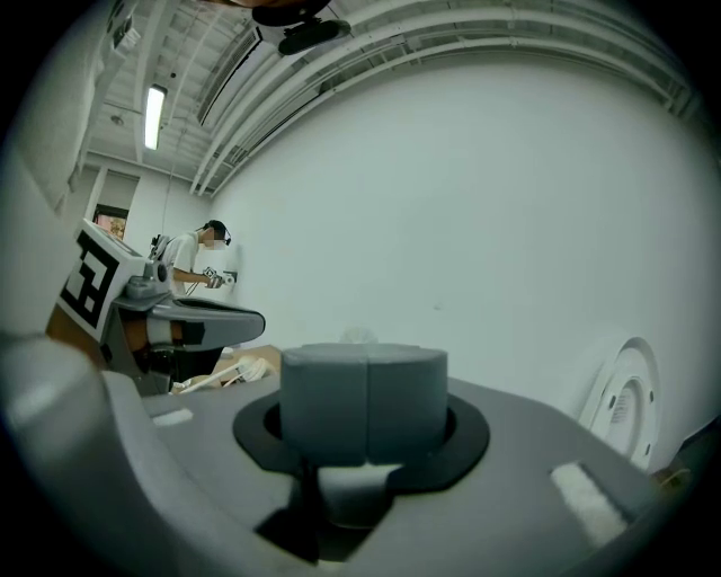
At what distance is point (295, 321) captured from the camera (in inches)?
35.31

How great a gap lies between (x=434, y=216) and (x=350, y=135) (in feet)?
2.417

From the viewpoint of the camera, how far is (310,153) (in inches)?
37.88

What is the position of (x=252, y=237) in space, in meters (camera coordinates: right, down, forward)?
(-0.939, -0.397, 1.259)

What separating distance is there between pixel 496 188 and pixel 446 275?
365mm

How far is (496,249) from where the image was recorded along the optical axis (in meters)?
0.461

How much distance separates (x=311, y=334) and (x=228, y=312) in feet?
2.490

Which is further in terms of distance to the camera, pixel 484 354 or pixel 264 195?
pixel 264 195

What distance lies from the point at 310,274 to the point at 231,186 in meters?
2.255

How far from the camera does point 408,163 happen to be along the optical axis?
62.5 cm

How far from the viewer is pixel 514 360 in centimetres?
40.4

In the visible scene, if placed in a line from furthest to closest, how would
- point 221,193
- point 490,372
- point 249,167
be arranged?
1. point 221,193
2. point 249,167
3. point 490,372

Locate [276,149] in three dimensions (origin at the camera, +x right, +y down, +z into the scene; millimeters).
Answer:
(-814, -1256, 1229)

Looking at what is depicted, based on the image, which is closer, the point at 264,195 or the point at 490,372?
the point at 490,372

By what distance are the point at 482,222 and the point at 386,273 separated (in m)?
0.388

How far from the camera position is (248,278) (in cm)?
124.7

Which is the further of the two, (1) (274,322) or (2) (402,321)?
(1) (274,322)

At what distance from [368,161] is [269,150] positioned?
4.396ft

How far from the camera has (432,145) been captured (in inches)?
22.65

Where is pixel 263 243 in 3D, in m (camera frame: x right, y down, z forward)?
(-0.762, -0.304, 1.154)

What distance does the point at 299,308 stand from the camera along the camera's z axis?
2.915 ft

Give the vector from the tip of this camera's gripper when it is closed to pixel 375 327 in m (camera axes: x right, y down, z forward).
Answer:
(0.053, 0.118, 0.550)

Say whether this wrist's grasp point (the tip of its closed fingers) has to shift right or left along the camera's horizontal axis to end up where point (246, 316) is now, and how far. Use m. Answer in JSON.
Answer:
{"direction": "left", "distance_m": 0.102}

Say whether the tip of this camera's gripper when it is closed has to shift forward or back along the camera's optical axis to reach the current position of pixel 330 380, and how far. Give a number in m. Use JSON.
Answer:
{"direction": "back", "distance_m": 0.051}

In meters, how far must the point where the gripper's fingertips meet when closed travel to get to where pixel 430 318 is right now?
0.511

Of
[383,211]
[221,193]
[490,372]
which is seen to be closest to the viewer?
[490,372]

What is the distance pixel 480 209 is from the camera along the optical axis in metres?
0.488
